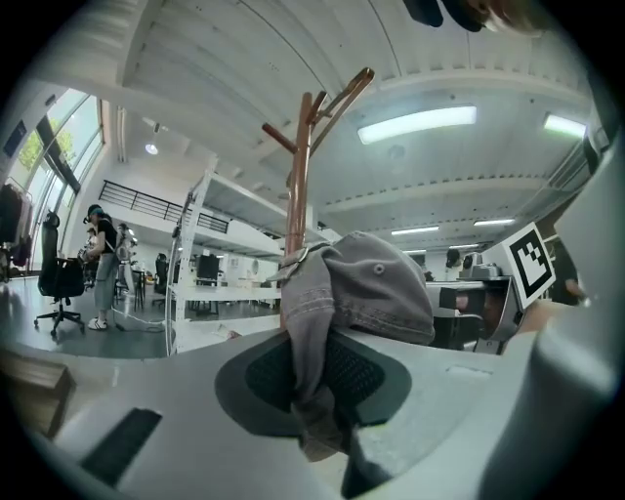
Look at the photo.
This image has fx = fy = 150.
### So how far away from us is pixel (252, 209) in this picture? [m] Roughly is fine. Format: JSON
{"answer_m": 1.4}

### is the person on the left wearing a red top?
No, the top is black.

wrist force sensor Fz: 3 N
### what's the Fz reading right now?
3 N

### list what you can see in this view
A grey cap, a peg stand, white shelving, an office chair, a standing person, ceiling lights, big windows and a black and white square marker.

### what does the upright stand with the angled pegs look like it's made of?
It looks like it's made of reddish-brown wood.

